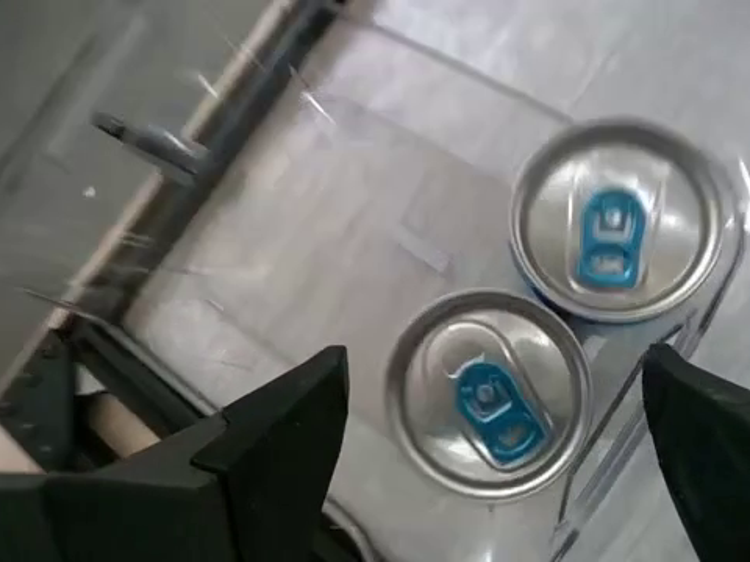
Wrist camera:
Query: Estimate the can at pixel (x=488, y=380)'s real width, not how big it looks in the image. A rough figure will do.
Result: 5cm
